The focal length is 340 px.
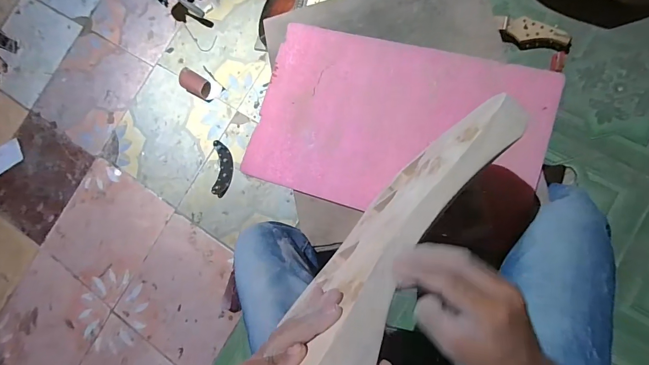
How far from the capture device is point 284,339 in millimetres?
249

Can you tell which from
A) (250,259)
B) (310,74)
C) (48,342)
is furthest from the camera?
(48,342)

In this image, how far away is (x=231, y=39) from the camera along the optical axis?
121.2 cm

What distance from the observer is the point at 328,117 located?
677 mm

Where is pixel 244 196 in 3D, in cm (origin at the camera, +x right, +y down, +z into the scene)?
(-26.5, 4.5, 111.9)

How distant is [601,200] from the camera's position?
3.097ft

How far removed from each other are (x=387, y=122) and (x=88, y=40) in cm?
131.8

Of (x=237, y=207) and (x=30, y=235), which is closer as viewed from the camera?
(x=237, y=207)

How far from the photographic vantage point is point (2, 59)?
137.9 cm

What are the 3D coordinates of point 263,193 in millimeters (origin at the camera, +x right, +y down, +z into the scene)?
(-199, 37, 1109)

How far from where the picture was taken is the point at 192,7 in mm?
1194

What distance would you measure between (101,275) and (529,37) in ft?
5.108

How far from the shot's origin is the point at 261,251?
568mm

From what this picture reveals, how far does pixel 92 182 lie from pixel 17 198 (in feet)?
1.015

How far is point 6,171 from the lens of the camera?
131.6cm

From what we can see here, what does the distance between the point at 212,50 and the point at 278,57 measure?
634 millimetres

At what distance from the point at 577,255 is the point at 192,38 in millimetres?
1297

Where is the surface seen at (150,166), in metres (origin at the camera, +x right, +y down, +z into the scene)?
(-0.628, -0.059, 1.216)

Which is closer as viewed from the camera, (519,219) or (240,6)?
(519,219)

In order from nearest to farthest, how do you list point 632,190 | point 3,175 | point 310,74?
point 310,74 < point 632,190 < point 3,175

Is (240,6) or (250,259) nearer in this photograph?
(250,259)

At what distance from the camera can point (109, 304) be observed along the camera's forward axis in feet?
3.810

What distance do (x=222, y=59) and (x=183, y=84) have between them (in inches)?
6.39
